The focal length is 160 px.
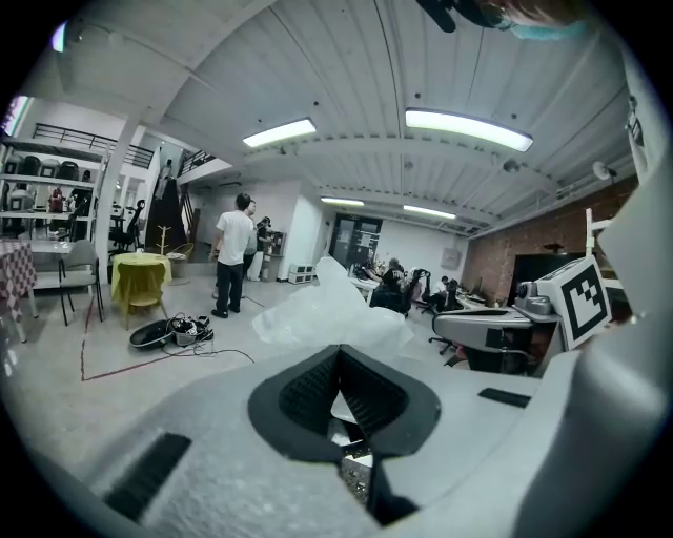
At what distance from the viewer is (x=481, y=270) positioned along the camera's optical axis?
130.80 inches

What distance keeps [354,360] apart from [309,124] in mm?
2143

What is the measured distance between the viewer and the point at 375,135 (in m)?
1.87

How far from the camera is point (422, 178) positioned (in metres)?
2.67

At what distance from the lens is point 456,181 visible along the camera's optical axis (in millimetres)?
2344

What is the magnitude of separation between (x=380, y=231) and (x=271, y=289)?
12.422 feet

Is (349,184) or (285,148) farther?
(349,184)

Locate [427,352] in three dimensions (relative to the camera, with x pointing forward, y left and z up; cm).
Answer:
(210.0, -139.3, -129.8)

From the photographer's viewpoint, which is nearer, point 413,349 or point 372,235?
point 413,349

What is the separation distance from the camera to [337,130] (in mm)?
1933

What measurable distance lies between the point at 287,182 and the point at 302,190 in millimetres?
529

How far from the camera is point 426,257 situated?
479.4 cm

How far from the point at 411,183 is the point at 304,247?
10.974ft

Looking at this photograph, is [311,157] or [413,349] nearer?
[413,349]

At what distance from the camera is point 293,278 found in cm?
432.3

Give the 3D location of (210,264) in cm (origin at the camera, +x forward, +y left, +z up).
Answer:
(314.4, 294.2, 10.5)

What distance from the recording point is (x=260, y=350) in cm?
147.7

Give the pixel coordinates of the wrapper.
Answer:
[327, 313]
